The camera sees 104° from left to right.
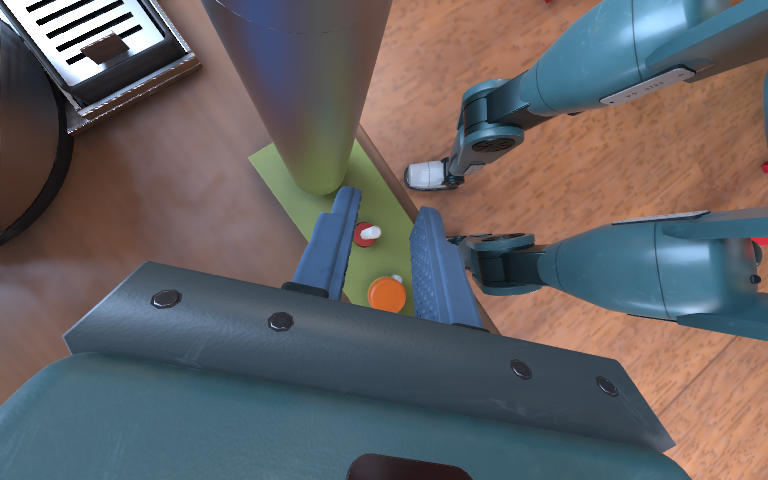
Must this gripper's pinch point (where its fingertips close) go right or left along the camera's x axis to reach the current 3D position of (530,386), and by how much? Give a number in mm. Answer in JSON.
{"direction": "right", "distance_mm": 28}

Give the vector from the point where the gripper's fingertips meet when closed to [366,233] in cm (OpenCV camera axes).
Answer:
(-1.3, 0.8, 5.3)

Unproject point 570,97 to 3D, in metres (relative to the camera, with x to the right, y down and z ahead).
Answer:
(0.233, -0.178, 0.379)

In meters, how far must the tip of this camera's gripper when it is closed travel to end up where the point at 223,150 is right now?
0.175

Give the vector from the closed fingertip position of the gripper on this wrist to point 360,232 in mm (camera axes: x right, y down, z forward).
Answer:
(-20, 7, 88)

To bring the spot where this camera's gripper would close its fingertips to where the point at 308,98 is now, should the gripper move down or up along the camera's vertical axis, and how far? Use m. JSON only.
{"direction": "up", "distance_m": 0.025}

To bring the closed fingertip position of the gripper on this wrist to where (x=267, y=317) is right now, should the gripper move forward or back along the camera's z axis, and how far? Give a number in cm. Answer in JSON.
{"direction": "back", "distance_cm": 9.4}

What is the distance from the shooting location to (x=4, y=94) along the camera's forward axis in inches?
7.11

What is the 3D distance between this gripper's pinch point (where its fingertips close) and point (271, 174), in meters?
0.128

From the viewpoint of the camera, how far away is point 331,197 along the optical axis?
9.63 inches

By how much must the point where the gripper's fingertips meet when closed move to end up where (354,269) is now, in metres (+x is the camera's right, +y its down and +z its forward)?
(-0.025, 0.037, 0.095)

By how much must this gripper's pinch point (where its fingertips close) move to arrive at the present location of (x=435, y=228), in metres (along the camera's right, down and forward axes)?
(0.021, 0.008, -0.020)

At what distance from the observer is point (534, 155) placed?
1.117 metres

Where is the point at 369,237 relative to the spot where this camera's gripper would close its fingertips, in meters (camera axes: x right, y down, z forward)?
(-0.011, 0.011, 0.051)

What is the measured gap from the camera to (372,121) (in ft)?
3.295

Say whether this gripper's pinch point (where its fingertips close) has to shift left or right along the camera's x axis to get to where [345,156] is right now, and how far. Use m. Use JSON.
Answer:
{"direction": "left", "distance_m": 0.022}

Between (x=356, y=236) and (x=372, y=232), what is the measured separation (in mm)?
50

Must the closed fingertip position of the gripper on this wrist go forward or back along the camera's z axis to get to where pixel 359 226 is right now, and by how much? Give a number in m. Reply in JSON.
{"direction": "forward", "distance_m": 0.088}
